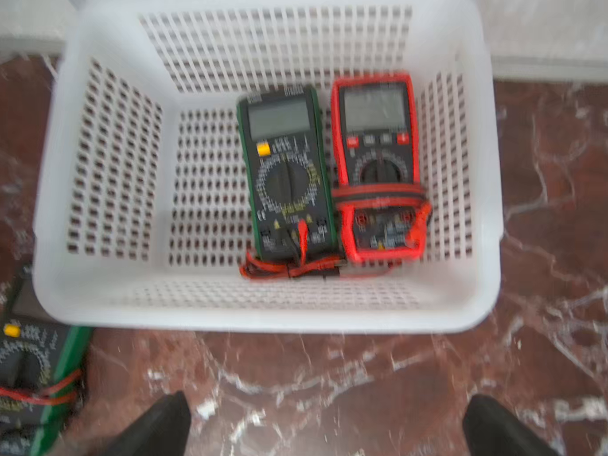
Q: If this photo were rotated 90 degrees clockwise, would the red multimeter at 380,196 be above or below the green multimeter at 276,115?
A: below
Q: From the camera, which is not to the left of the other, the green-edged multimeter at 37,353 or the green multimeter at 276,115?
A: the green multimeter
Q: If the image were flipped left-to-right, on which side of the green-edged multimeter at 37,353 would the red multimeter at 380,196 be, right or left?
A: left
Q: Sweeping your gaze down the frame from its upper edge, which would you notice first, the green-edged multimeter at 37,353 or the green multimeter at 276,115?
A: the green multimeter
